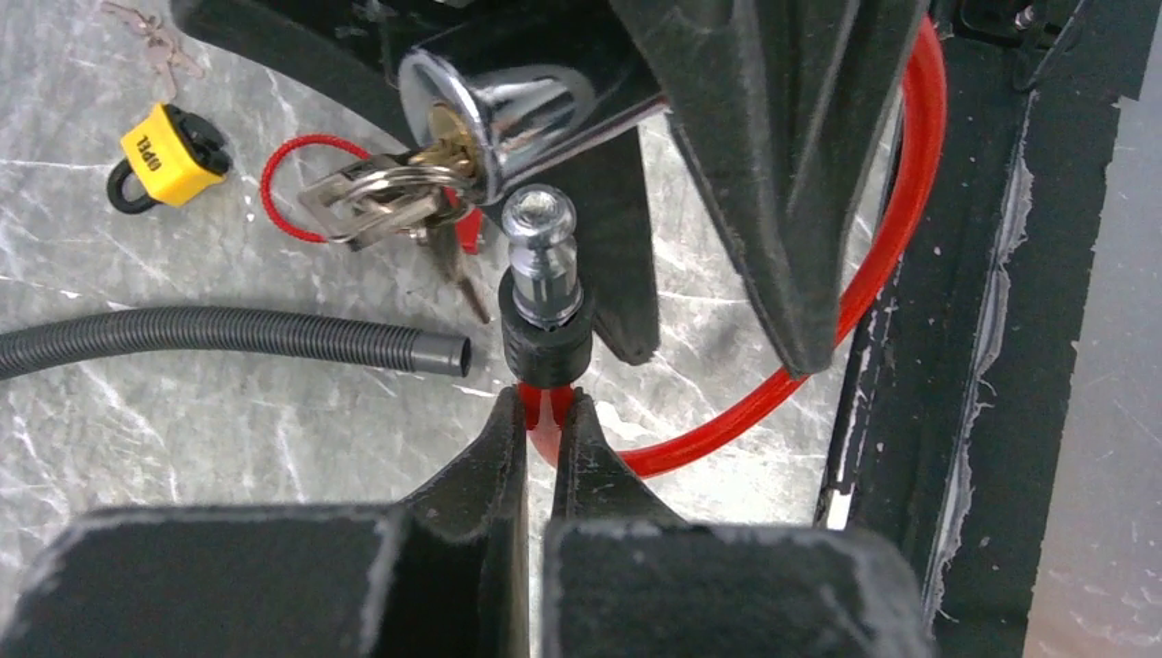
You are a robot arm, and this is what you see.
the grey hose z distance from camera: 12.8 inches
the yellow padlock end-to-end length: 2.9 inches
